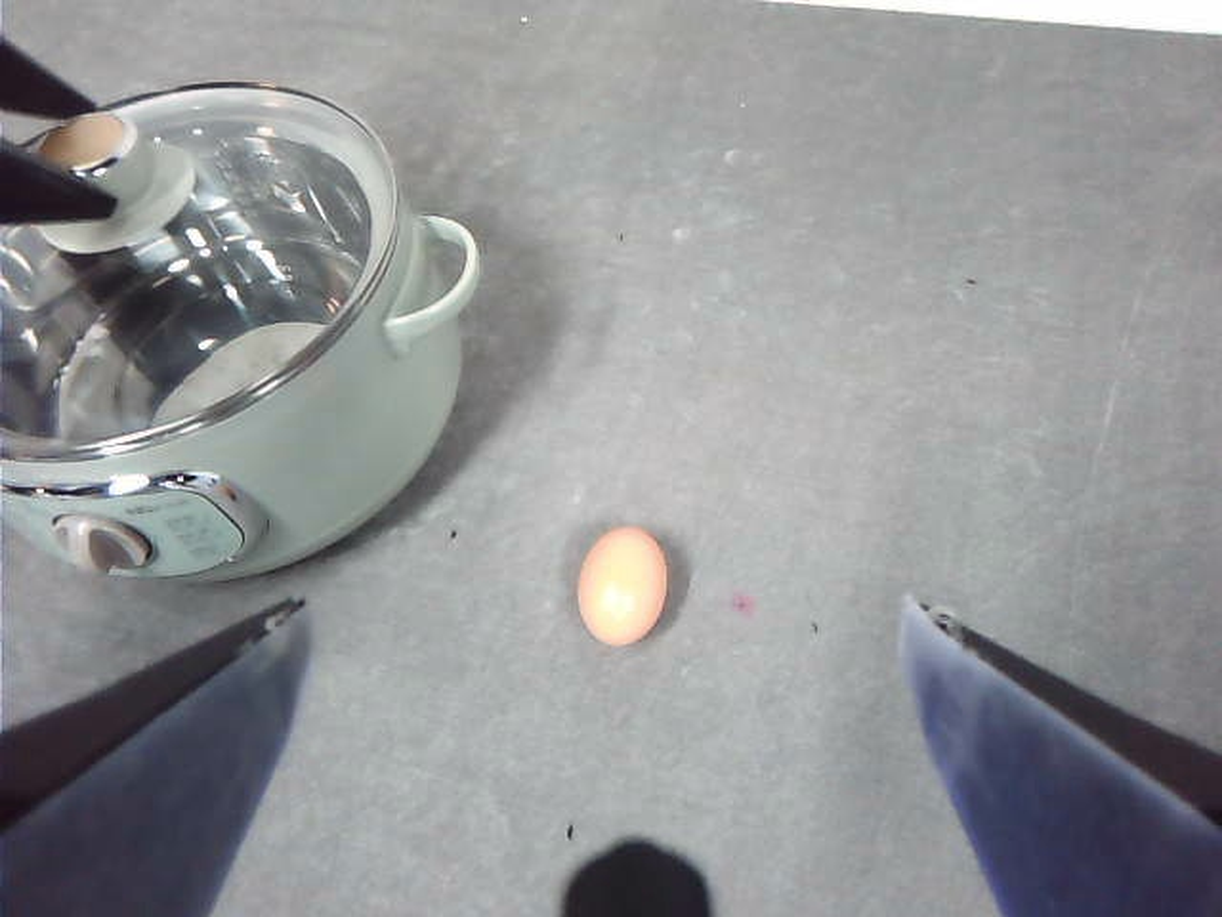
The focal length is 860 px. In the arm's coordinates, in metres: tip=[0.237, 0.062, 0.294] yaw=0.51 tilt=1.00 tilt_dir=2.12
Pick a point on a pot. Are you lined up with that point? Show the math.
Pot: pixel (327, 440)
Where the gripper would land if lowered straight down: (659, 909)
Error right in the picture ≈ -0.145 m
Error up in the picture ≈ 0.176 m
Picture right, in the arm's axes = (cos(yaw), sin(yaw)) = (cos(0.51), sin(0.51)) = (0.873, 0.488)
Picture up, in the arm's axes = (-sin(yaw), cos(yaw)) = (-0.488, 0.873)
Move = error right · picture right + error up · picture up = -0.145 · (0.873, 0.488) + 0.176 · (-0.488, 0.873) = (-0.212, 0.083) m
Target = tip + move = (0.237, 0.062) + (-0.212, 0.083) = (0.025, 0.145) m
Distance to move = √((-0.212)² + 0.083²) = 0.228 m
Lined up (within 0.02 m)? 0.228 ≥ 0.02, so no
